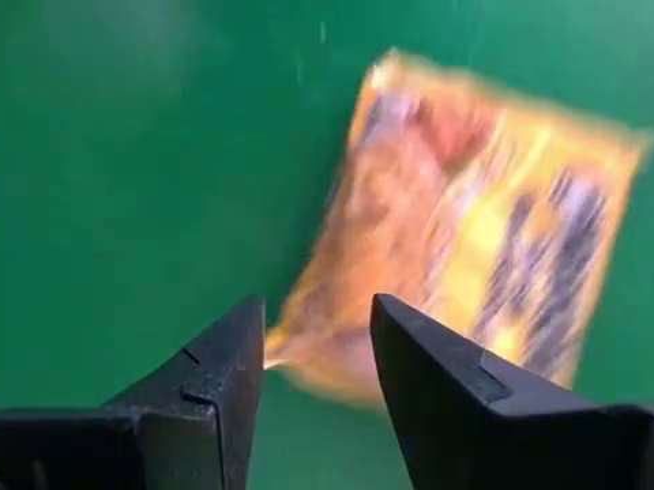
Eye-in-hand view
The depth at the surface at (47, 259) is 197 millimetres.
The estimated depth of the surface at (620, 362) from the camera is 202 millimetres.
In this image, the surface at (97, 106) is behind the surface at (442, 339) by roughly 122 millimetres.
In the real scene, the surface at (47, 259) and the surface at (542, 72) are separated by 247 millimetres, point to point.
Relative to the camera, the surface at (639, 353) sits at a depth of 203 millimetres.
The segment joining the surface at (442, 339) and the surface at (97, 106) has a length of 198 millimetres.
